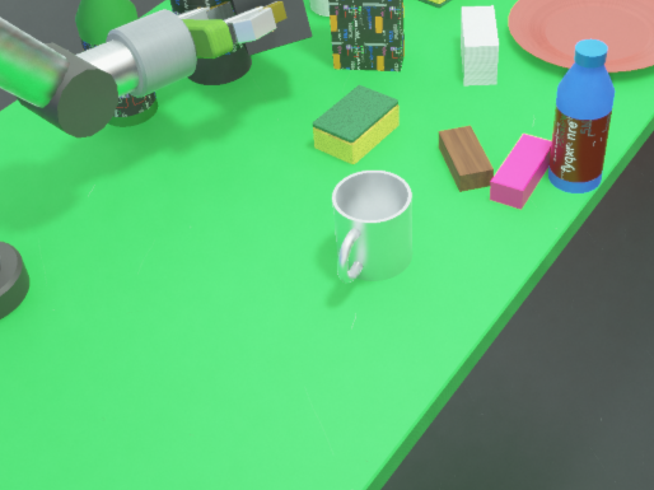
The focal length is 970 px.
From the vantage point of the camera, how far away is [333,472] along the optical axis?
797 millimetres

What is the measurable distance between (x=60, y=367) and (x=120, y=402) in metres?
0.08

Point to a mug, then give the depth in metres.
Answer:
[373, 239], 0.908 metres

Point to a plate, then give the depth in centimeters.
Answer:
(601, 14), 125.0 centimeters

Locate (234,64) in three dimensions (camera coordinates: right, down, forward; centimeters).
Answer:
(-11.5, -22.5, 119.8)

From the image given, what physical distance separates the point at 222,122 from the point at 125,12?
6.76 inches

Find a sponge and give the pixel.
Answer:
(355,124)

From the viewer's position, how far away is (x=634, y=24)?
1227 mm

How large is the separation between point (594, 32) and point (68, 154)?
66.8cm

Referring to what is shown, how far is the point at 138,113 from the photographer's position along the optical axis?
45.34 inches

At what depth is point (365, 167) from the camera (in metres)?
1.07

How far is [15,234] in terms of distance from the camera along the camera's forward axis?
1.03 meters

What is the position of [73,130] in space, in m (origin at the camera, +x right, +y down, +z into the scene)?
(-0.249, -0.112, 0.939)

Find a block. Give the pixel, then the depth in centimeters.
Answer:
(521, 172), 100.4 centimeters

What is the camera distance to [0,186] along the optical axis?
3.594ft

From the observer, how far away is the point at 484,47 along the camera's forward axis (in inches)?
44.45

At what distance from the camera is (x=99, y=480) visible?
2.647 feet
